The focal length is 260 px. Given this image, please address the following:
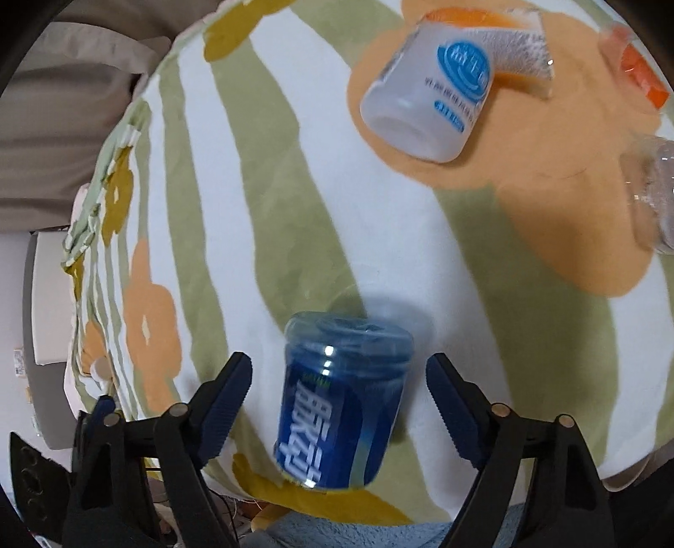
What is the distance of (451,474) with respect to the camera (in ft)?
0.364

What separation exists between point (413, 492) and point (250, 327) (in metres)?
0.167

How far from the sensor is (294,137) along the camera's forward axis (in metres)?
0.166

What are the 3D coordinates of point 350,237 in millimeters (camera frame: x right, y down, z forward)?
(7, -27, 146)

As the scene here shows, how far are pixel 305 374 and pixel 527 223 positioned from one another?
12.0 centimetres

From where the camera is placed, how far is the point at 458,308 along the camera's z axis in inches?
4.51

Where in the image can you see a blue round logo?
(465, 69)

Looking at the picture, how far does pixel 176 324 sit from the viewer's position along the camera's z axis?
0.257 m

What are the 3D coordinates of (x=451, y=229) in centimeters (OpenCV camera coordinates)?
(5.5, -2.8, 11.7)

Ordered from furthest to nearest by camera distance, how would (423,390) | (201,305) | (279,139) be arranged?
(201,305), (279,139), (423,390)

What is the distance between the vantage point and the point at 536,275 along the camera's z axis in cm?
9.4

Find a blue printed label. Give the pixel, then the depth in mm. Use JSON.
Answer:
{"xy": [341, 401], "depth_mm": 93}

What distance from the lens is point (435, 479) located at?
11.6 cm

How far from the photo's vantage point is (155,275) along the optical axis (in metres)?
0.282

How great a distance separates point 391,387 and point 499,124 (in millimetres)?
140

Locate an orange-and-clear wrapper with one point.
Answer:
[518,76]

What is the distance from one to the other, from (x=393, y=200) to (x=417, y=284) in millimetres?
47

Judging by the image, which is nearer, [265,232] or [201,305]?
[265,232]

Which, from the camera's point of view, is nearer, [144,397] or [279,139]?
[279,139]

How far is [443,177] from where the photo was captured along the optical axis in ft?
0.386
